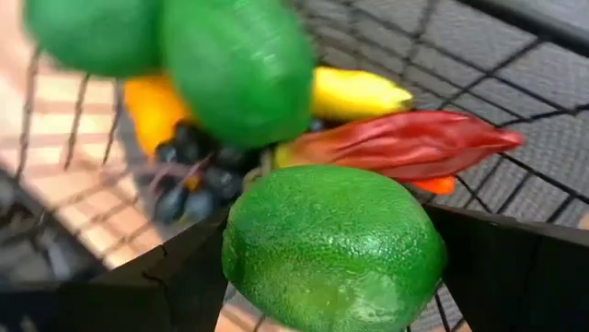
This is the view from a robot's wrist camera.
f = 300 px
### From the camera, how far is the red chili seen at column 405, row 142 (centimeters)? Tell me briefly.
It's roughly 15.4 centimetres from the lens.

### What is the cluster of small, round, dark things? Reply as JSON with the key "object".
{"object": "grapes"}

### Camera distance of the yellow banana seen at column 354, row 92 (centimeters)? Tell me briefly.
The yellow banana seen at column 354, row 92 sits about 17.8 centimetres away.

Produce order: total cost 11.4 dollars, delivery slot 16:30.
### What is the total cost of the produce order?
11.4 dollars

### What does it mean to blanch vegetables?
Boil briefly, then cool in ice water

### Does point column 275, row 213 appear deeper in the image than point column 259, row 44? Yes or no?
no

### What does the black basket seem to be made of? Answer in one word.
Metal

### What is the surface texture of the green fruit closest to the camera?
Shiny and finely dimpled

